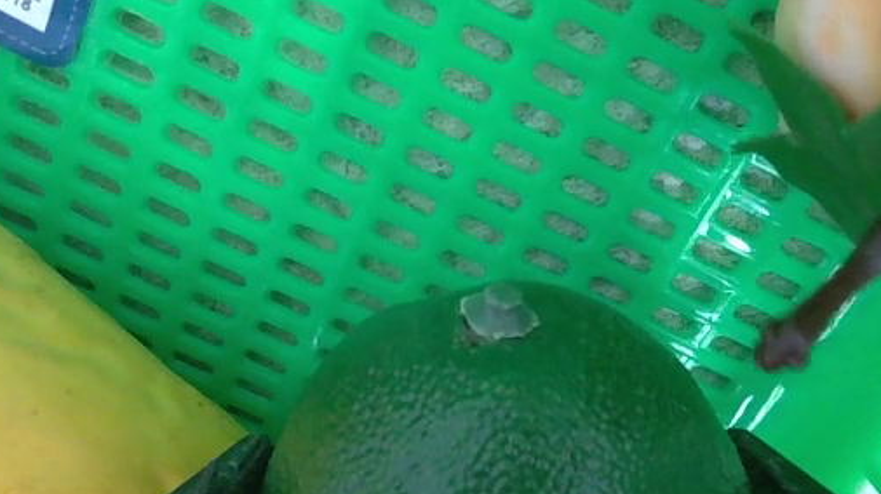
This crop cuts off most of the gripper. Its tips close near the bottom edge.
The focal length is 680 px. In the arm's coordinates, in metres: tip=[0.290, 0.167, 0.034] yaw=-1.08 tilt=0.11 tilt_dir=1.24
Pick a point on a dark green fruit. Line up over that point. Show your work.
Dark green fruit: at (498, 465)
Spot straight below the gripper: (513, 321)
Gap right in the image ≈ 0.001 m
Gap up in the image ≈ 0.021 m, after correcting for the viewing angle (in raw pixels, the point is below the landing spot)
Image right, in the arm's axes = (cos(yaw), sin(yaw)) = (cos(-1.08), sin(-1.08)) = (0.471, -0.882)
Image up, in the arm's axes = (-sin(yaw), cos(yaw)) = (0.882, 0.471)
Move = gap right × image right + gap up × image up = 0.001 × (0.471, -0.882) + 0.021 × (0.882, 0.471) = (0.019, 0.009) m
New position = tip + move = (0.290, 0.167) + (0.019, 0.009) = (0.309, 0.176) m
Distance to move = √(0.019² + 0.009²) = 0.021 m
Lined up before moving (within 0.02 m)? 0.021 ≥ 0.02, so no
